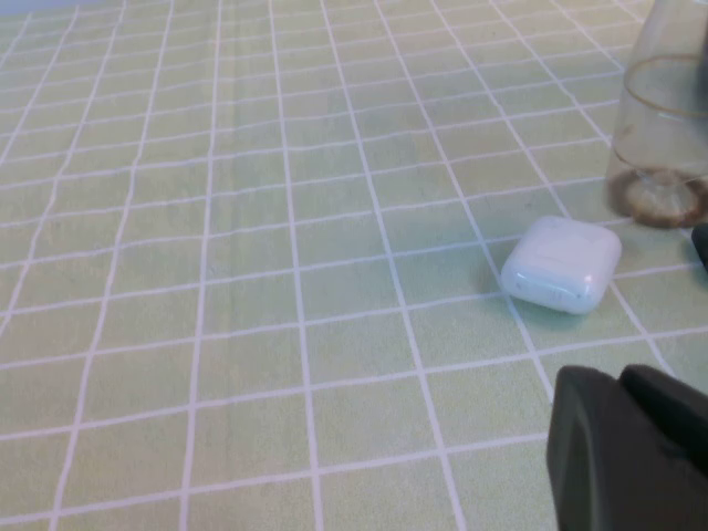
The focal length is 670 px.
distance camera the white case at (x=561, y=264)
29.1 centimetres
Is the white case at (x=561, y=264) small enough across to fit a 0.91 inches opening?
No
